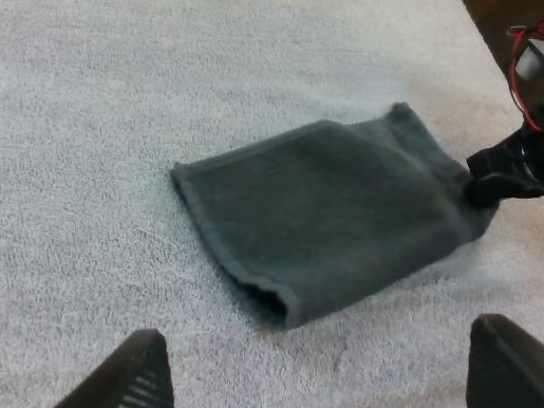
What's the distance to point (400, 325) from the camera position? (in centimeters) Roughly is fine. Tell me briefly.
The distance between the lens and point (400, 325) is 40 cm.
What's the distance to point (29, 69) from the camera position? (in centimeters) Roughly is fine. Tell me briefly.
The distance between the lens and point (29, 69) is 37 cm.
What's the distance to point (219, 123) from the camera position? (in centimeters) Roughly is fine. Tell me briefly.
The distance between the lens and point (219, 123) is 42 cm.
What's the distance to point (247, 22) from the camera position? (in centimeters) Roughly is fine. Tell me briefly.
The distance between the lens and point (247, 22) is 48 cm.
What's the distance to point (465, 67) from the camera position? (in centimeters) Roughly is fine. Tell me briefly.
The distance between the lens and point (465, 67) is 60 cm.
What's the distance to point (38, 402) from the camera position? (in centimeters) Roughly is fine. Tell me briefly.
The distance between the lens and point (38, 402) is 28 cm.
